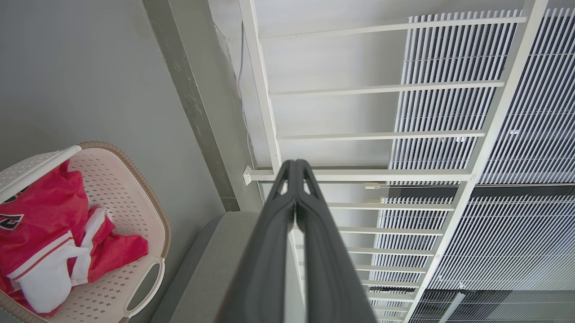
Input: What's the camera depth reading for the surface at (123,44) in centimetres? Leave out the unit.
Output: 50.9
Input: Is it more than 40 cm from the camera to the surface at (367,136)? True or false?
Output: True.
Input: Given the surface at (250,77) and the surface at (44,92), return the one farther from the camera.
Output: surface at (250,77)
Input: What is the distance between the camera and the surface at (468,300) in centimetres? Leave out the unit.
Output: 149.2
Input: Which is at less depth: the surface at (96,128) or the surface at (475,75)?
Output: surface at (96,128)
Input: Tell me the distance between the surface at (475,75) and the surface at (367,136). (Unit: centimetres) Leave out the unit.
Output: 39.8
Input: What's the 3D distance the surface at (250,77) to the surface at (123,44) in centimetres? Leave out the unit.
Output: 56.0
